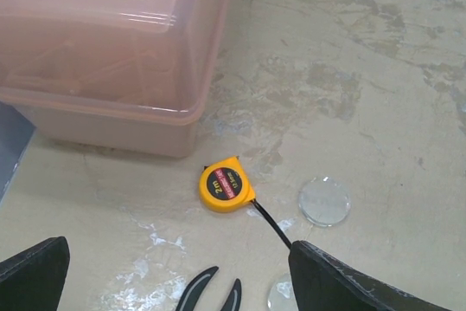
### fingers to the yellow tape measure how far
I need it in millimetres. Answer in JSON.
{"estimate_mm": 277}

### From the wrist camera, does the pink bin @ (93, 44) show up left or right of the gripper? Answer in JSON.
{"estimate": "left"}

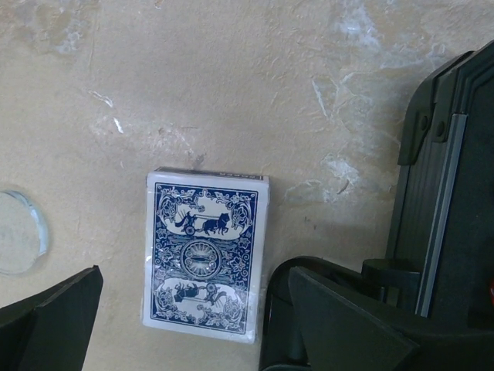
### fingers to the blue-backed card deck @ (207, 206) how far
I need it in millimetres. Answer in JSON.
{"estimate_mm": 42}

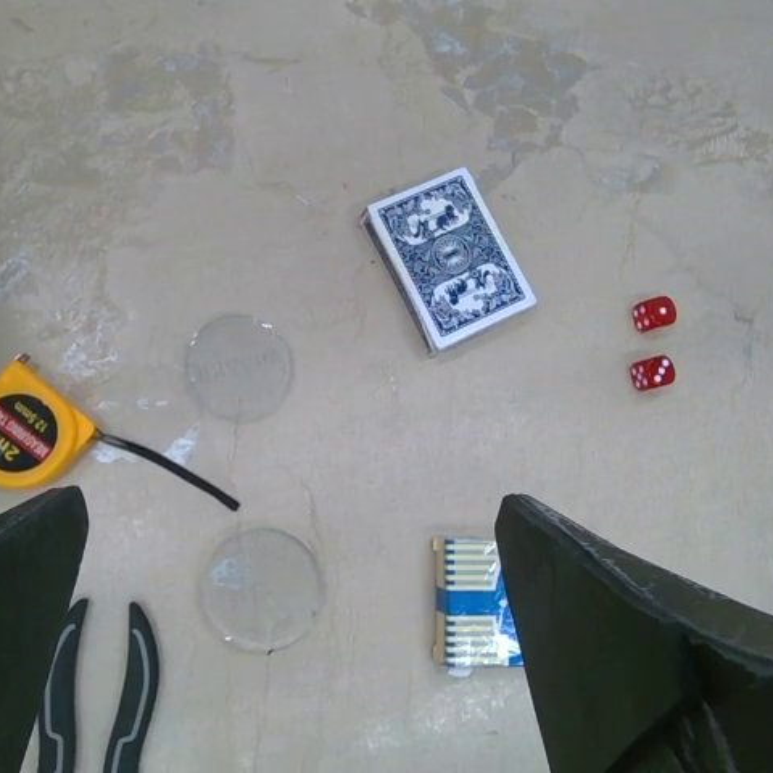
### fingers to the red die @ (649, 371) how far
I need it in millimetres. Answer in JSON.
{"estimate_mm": 316}

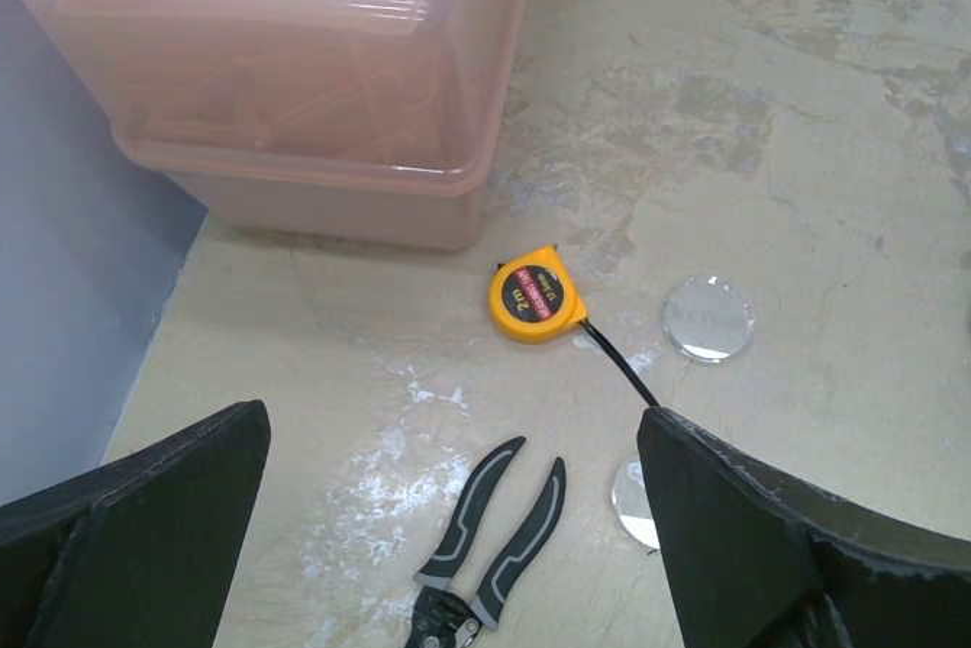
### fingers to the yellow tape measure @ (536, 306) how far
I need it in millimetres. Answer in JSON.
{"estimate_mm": 263}

